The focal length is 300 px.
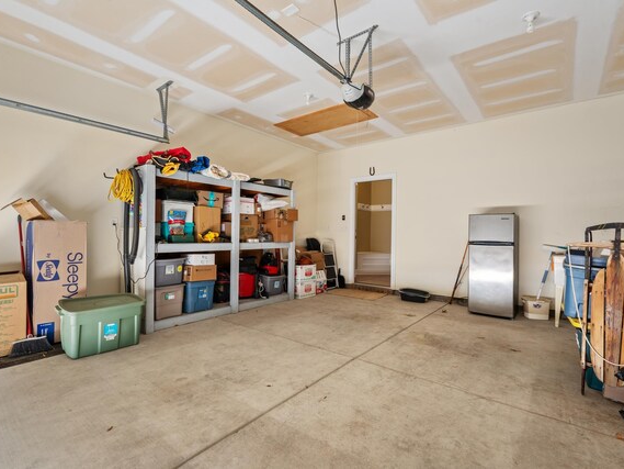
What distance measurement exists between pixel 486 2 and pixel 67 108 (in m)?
4.38

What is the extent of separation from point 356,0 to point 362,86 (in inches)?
27.2

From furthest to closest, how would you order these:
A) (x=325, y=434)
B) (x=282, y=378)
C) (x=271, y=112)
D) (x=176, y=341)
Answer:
1. (x=271, y=112)
2. (x=176, y=341)
3. (x=282, y=378)
4. (x=325, y=434)

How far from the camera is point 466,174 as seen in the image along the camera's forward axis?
5330mm

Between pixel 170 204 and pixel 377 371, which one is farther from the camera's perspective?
pixel 170 204

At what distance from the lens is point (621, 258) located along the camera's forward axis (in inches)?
84.5

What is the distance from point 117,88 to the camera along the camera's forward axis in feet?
12.7

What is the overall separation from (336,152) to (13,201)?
5523 millimetres

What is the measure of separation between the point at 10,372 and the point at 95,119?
2.87 meters

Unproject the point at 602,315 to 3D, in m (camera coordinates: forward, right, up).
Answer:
(2.22, 2.04, -0.57)

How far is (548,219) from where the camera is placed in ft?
15.3

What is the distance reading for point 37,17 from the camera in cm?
264

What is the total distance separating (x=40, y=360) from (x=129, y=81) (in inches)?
131

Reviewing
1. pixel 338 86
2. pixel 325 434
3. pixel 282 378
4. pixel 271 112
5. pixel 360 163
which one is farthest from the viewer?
pixel 360 163

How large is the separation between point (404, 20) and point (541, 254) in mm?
3971

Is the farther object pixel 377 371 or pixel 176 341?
pixel 176 341

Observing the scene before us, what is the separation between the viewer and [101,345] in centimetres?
284

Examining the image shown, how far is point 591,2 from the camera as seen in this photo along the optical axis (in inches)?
97.7

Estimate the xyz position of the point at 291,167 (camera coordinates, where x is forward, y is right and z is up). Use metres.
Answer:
(6.46, -0.45, 1.42)

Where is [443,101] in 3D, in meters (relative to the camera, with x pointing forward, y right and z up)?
(4.37, 1.85, 1.87)

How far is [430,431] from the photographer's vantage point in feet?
6.14

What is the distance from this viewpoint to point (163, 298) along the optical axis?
12.0 ft

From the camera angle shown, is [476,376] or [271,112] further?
[271,112]
